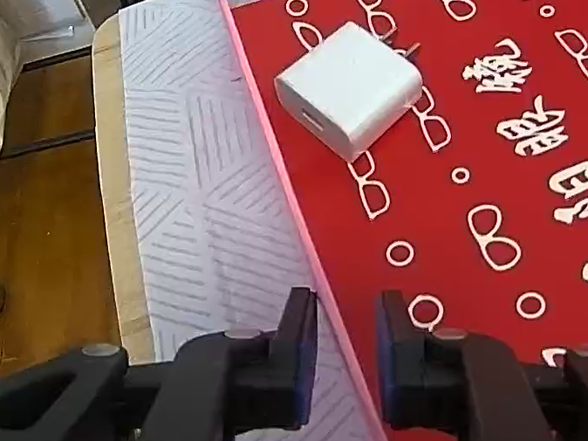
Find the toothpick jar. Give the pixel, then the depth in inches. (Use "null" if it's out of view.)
null

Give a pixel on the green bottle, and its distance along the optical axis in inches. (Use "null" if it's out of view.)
null

